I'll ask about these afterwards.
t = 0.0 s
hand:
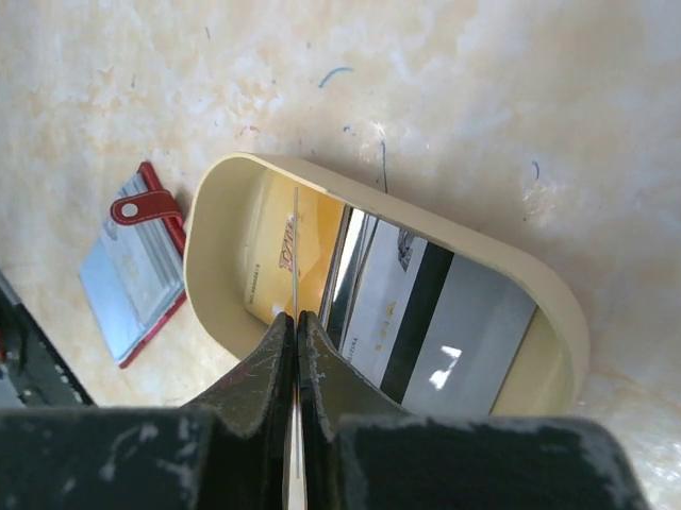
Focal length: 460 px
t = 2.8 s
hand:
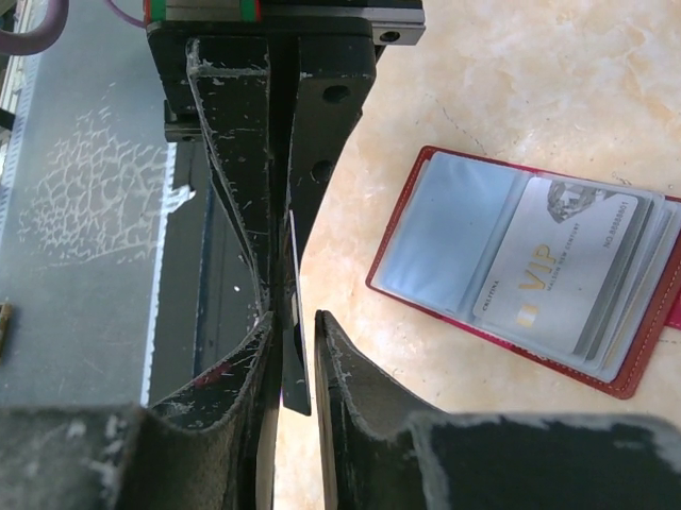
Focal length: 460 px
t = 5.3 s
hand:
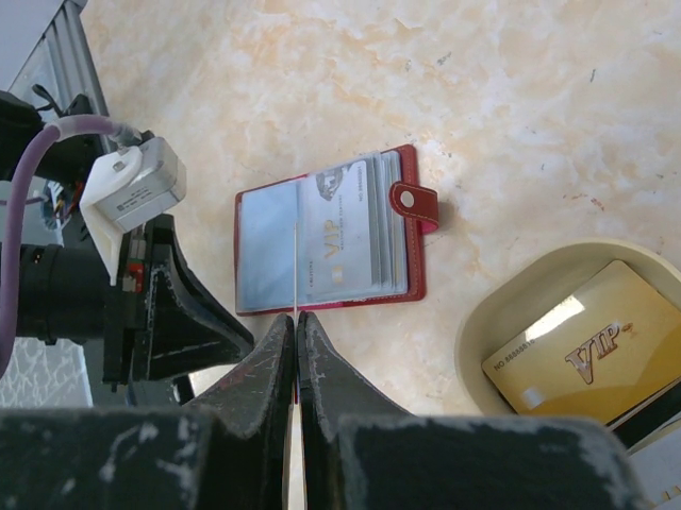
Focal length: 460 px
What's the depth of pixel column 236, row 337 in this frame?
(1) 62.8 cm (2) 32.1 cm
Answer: (2) 32.1 cm
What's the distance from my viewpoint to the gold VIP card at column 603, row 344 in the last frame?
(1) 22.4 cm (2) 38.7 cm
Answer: (1) 22.4 cm
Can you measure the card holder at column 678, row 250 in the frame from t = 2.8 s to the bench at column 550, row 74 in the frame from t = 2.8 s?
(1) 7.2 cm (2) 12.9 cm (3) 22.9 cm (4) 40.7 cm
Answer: (2) 12.9 cm
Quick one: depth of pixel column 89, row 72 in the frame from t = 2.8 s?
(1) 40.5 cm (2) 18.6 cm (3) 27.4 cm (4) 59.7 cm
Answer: (4) 59.7 cm
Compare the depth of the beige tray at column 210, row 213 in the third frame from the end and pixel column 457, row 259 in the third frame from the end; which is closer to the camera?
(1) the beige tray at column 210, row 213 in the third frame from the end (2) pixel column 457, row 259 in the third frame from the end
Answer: (2) pixel column 457, row 259 in the third frame from the end
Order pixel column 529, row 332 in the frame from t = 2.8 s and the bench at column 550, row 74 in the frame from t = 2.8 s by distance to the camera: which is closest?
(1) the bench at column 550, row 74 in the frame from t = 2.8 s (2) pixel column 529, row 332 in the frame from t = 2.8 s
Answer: (2) pixel column 529, row 332 in the frame from t = 2.8 s
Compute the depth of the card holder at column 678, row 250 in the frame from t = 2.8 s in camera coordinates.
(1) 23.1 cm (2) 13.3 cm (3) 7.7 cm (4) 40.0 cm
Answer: (1) 23.1 cm
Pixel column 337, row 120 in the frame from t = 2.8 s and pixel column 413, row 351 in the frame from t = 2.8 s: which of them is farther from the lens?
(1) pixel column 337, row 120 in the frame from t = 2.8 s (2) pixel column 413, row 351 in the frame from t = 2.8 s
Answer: (2) pixel column 413, row 351 in the frame from t = 2.8 s
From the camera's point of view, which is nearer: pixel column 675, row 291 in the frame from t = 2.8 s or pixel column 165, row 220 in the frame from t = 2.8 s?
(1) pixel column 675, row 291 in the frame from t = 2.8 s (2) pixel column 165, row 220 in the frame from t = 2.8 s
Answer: (1) pixel column 675, row 291 in the frame from t = 2.8 s
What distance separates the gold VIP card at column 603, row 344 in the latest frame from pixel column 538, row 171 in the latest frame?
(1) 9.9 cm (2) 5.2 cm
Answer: (1) 9.9 cm
